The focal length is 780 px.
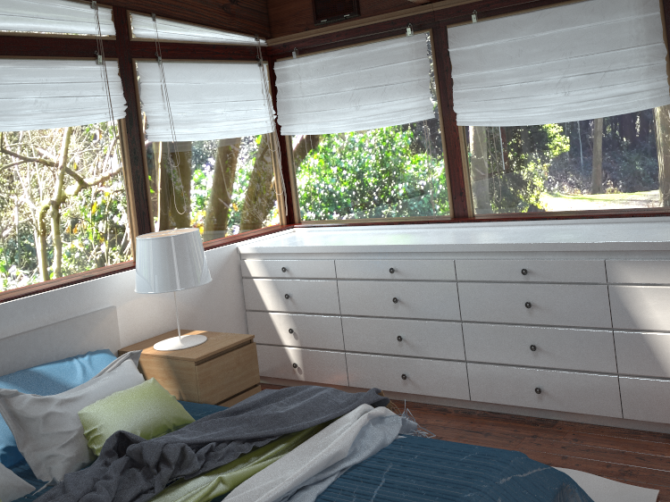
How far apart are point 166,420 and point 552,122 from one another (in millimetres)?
2545

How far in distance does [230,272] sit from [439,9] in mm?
2091

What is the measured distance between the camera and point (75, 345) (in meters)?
4.03

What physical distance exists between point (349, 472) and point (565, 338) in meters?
1.43

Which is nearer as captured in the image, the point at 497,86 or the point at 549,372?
the point at 549,372

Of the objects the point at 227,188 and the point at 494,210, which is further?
the point at 227,188

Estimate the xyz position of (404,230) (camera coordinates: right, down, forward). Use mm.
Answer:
(432, -135, 4897)

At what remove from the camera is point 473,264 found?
4054 millimetres

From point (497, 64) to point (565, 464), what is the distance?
7.16ft

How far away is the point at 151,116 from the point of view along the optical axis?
4562 mm

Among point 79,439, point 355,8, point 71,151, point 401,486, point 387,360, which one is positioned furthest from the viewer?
point 355,8

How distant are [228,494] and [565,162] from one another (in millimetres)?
2629

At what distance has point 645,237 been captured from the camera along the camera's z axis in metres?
3.63

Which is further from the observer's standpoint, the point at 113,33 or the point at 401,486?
the point at 113,33

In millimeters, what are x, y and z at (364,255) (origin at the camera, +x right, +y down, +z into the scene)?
(170, 22, 4474)

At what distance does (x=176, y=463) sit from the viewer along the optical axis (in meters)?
2.85

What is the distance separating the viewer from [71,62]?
4141 millimetres

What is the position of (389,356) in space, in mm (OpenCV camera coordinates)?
(306, 579, 4479)

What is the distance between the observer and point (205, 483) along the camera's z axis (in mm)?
2843

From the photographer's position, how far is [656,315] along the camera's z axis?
3.57 m

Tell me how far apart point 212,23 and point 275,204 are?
134 cm

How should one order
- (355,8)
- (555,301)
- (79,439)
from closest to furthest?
(79,439), (555,301), (355,8)

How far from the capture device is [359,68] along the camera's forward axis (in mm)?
4967
